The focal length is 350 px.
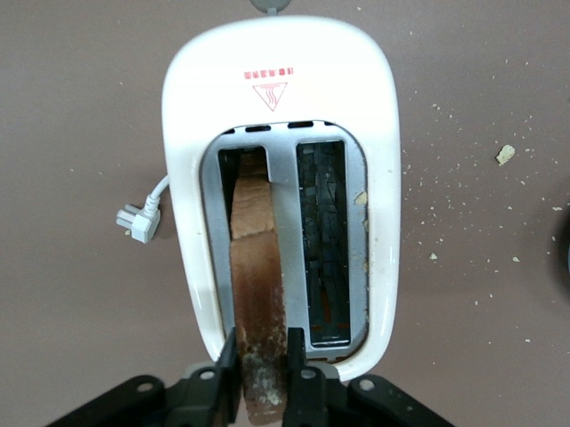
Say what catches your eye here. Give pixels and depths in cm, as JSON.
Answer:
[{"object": "white toaster", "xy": [277, 53], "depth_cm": 16.2}]

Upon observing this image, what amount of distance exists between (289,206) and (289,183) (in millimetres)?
13

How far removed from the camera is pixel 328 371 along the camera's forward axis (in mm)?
132

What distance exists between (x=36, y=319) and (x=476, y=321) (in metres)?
0.509

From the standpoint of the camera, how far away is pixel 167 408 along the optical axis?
0.107m

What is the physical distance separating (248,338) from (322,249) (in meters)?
0.096

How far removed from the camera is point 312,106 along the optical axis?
0.171 meters

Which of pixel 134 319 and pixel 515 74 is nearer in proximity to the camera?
pixel 515 74

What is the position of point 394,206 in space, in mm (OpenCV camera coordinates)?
(59, -6, 190)

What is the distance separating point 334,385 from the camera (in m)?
0.119

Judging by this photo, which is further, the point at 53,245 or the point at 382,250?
the point at 53,245

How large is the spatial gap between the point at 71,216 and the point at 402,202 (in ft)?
1.127

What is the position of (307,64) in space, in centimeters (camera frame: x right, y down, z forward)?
(0.9, -7.3, 16.3)

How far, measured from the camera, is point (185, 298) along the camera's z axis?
386mm

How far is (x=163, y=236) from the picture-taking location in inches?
14.29

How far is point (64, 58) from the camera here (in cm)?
31.3

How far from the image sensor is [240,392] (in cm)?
13.9

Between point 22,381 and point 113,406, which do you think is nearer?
point 113,406
